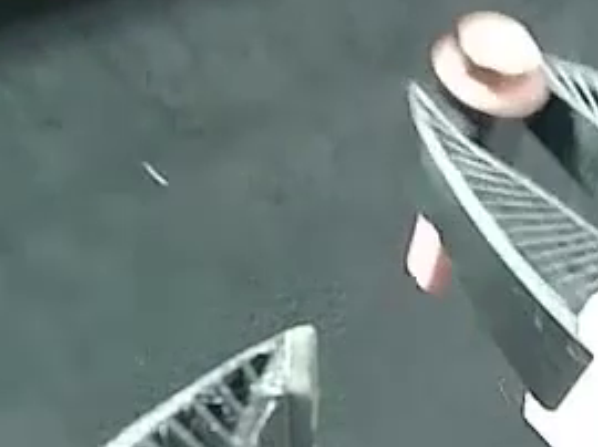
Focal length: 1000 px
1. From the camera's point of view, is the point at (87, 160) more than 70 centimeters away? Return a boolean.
false
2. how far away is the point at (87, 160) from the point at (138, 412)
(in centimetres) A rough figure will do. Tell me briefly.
7 centimeters
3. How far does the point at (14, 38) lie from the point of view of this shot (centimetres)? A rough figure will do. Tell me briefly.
Close to 31 centimeters.
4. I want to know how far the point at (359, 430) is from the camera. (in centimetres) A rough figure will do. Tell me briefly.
It's 28 centimeters away.
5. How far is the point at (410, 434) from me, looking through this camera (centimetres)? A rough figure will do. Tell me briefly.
Close to 29 centimeters.
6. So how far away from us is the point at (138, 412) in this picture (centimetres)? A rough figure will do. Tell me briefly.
Somewhere near 28 centimeters.
